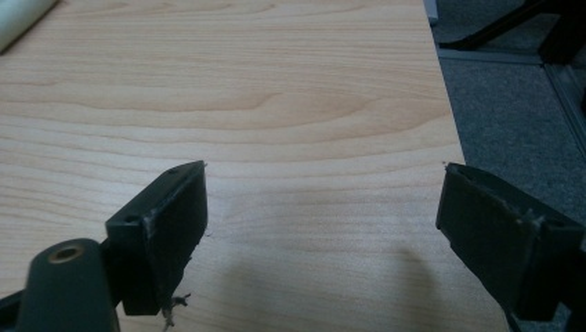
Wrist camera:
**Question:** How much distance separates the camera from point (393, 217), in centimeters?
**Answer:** 12.2 centimeters

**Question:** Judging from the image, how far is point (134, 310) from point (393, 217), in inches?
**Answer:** 3.7 inches

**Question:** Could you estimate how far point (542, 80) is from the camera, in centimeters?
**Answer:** 112.4 centimeters

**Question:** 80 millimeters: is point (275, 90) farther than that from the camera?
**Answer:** yes

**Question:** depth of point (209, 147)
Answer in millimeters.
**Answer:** 147 millimeters

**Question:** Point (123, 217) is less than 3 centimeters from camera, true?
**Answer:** no

